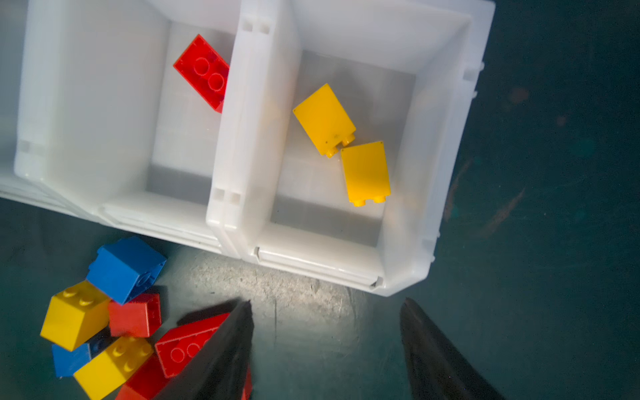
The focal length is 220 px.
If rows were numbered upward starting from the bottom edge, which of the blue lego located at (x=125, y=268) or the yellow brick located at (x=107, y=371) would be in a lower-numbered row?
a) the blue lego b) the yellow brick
b)
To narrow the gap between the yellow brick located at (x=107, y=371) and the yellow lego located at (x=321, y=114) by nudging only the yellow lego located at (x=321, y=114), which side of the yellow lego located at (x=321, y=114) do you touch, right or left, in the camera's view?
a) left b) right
b)
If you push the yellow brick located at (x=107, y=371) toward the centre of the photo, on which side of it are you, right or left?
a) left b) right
a)
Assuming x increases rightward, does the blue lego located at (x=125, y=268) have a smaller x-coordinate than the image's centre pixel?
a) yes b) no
a)
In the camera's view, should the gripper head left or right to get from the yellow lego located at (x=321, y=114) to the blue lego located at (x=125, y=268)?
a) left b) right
a)
